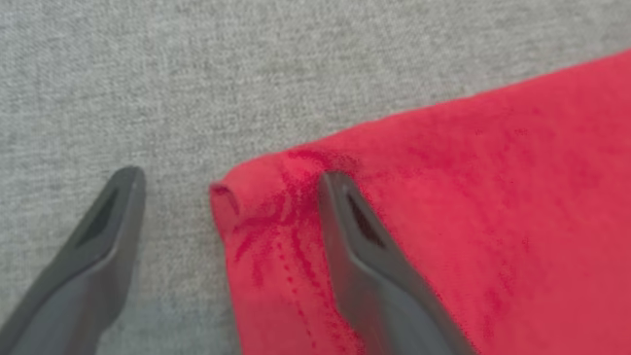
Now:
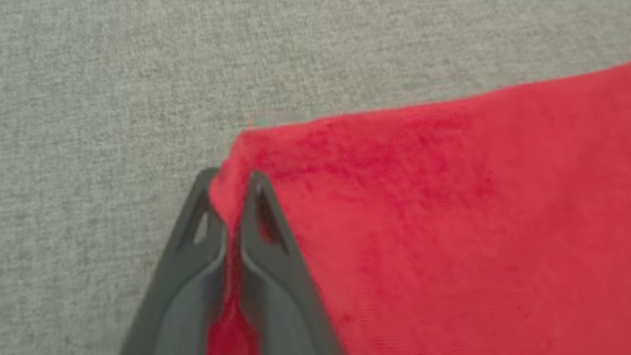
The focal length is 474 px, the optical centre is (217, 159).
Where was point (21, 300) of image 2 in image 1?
hidden
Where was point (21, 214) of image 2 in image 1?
[53, 183]
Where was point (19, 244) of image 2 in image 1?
[55, 218]
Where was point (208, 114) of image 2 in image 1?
[262, 60]
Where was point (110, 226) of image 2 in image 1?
[155, 198]
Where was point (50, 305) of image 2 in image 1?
hidden
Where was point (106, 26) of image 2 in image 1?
out of view
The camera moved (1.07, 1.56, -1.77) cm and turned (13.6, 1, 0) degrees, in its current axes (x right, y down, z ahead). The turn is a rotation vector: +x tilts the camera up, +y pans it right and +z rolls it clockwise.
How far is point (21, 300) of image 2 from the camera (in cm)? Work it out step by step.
In image 1: hidden, so can't triangulate
Depth ~ 10.5 cm
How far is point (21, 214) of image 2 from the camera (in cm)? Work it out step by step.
In image 1: (53, 183)
Lens distortion: small
Corrected for the turn = (53, 183) rotated by (-13.6, -1, 0) degrees = (37, 300)
Shift in y = 300 - 214 = 86 px
Pixels from centre = 300 - 159 = 141 px
Depth = (focal length * move down - pixels from centre * move ahead) / shift = (474 * 1.56 - 141 * (-1.77)) / 86 = (739.44 - (-249.57)) / 86 = 989.01 / 86 = 11.5 cm
